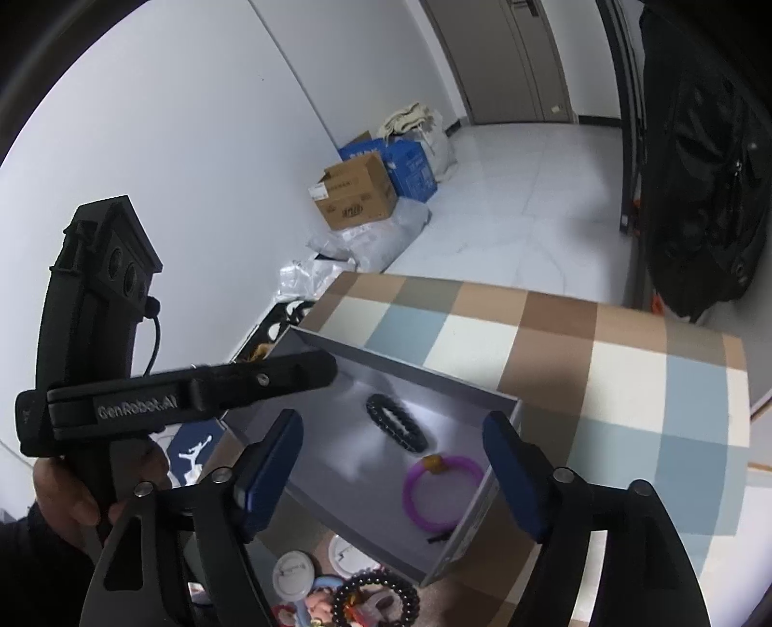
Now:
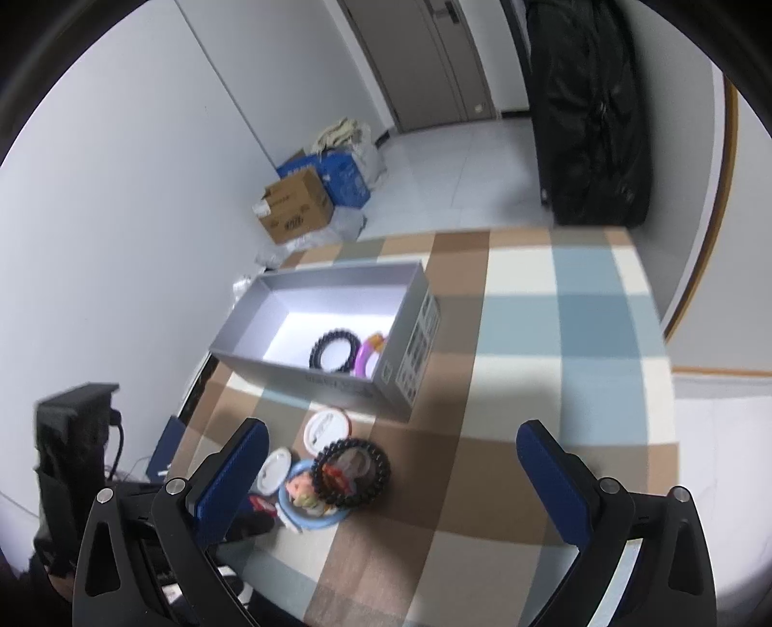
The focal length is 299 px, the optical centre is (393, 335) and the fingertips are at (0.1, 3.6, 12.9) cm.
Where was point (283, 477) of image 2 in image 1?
[304, 592]
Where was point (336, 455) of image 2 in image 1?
[361, 595]
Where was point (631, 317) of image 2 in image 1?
[725, 476]
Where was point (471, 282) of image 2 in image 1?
[567, 392]
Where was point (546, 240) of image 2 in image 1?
[662, 342]
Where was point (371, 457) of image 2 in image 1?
[401, 602]
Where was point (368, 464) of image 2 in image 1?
[397, 606]
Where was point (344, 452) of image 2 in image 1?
[372, 595]
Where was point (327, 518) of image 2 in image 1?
out of view
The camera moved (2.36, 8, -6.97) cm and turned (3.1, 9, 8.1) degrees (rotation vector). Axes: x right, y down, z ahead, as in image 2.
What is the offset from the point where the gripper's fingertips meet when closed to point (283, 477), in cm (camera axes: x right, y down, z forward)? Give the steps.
In image 1: (304, 592)
Lens distortion: too large to triangulate
Estimated depth ≈ 19.1 cm
Right of the camera ≈ -8.1 cm
Down from the camera ≈ 10.5 cm
Offset = (right, down, depth) − fingertips = (-8.1, 10.5, 19.1) − (0.1, 3.6, 12.9) = (-8.2, 6.9, 6.2) cm
Would closing now pinch that exact spot? no
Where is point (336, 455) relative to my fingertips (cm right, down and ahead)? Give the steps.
In image 1: (361, 595)
Lens distortion: too large to triangulate
Estimated depth ≈ 18.9 cm
Right of the camera ≈ -3.9 cm
Down from the camera ≈ 8.2 cm
Offset = (right, down, depth) − fingertips = (-3.9, 8.2, 18.9) − (0.1, 3.6, 12.9) = (-4.0, 4.6, 6.0) cm
Would closing now pinch that exact spot? no
